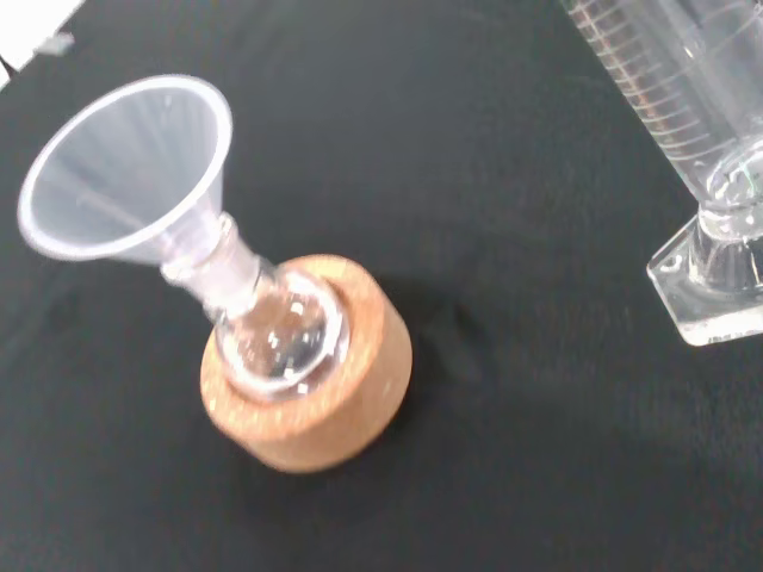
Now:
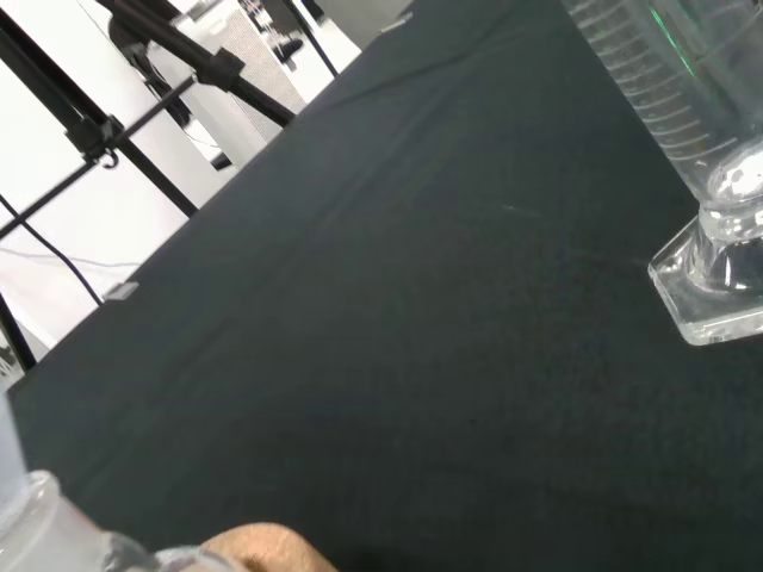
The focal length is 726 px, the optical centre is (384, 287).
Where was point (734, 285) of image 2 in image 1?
moved
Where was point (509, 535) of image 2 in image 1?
[491, 271]
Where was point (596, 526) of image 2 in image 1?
[551, 265]
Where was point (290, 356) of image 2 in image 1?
[281, 134]
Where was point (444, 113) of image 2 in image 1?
out of view
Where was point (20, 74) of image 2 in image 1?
out of view
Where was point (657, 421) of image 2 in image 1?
[593, 200]
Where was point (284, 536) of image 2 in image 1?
[345, 263]
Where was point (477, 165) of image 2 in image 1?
out of view
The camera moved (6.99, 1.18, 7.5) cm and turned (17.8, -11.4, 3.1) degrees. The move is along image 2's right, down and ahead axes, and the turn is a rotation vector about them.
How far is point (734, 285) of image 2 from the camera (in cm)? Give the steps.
In image 1: it moved, so can't triangulate
Estimated depth ≈ 21.7 cm
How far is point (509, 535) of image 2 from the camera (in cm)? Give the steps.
In image 1: (491, 271)
Lens distortion: small
Corrected for the turn = (491, 271) rotated by (-17.8, 11.4, -3.1) degrees = (660, 498)
Parallax in x = 660 − 509 = 151 px
Pixels from centre = 660 − 384 = 276 px
Depth = (focal length × move right − pixels from centre × move ahead) ÷ parallax = (726 × 6.99 − 276 × 7.5) ÷ 151 = (5074.74 − 2070) ÷ 151 = 3004.74 ÷ 151 = 19.9 cm
